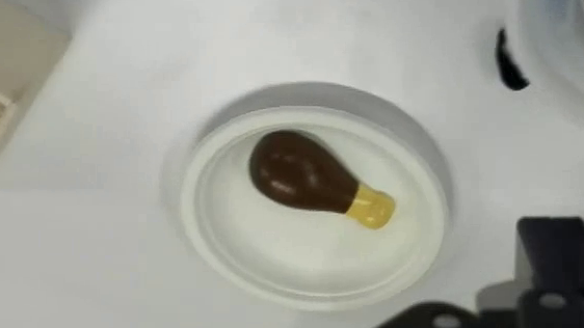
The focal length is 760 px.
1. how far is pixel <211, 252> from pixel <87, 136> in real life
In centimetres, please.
Approx. 9.4 centimetres
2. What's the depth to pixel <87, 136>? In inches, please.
Approx. 17.4 inches
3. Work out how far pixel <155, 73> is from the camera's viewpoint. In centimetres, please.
Approx. 41.0 centimetres
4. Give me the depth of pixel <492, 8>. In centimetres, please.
Approx. 35.5 centimetres
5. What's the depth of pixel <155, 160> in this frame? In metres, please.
Approx. 0.446 metres
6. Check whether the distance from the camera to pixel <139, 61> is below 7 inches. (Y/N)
N
